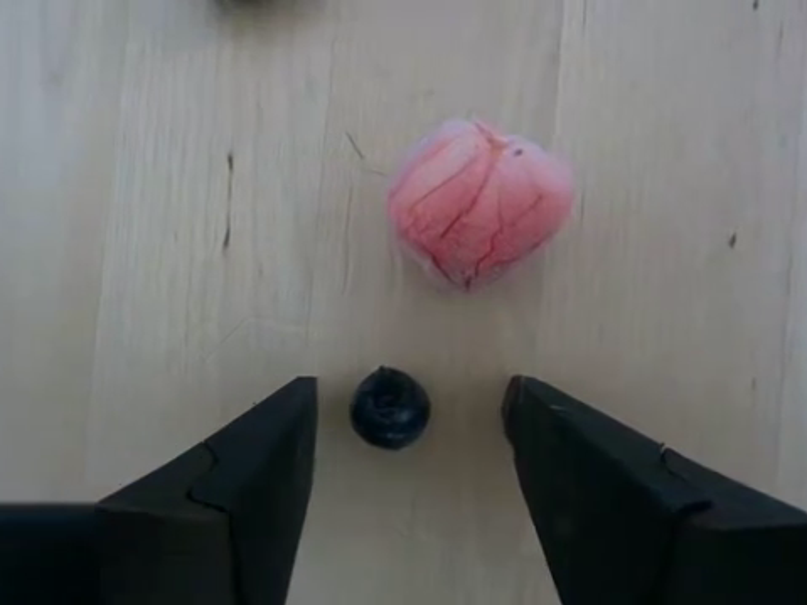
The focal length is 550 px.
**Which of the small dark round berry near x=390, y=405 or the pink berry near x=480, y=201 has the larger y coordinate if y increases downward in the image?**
the small dark round berry

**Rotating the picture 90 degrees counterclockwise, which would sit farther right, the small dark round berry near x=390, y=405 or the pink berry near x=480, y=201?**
the small dark round berry

